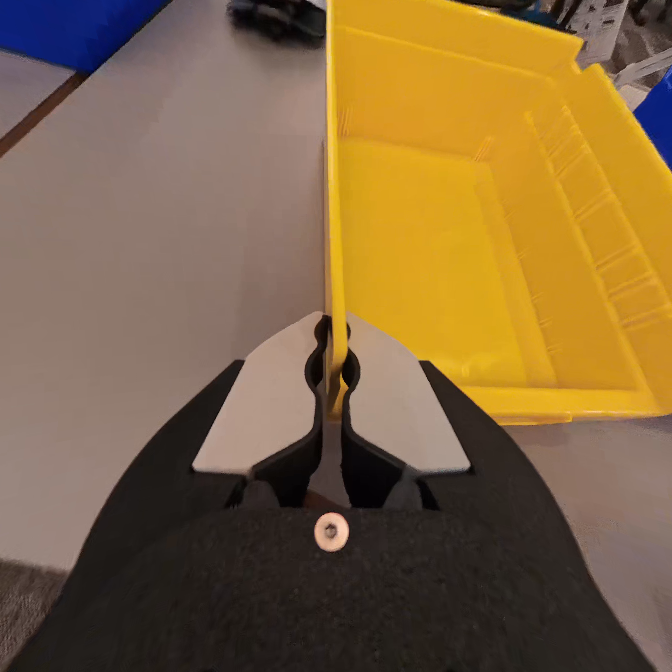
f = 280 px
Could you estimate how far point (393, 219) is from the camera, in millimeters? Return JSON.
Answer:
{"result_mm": 257}
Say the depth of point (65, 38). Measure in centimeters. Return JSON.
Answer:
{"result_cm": 24.9}
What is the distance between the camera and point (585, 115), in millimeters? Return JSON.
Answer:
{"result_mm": 219}
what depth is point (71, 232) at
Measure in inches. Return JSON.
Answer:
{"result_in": 8.0}
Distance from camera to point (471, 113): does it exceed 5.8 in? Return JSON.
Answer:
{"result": true}
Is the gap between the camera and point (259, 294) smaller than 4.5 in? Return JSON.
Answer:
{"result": false}
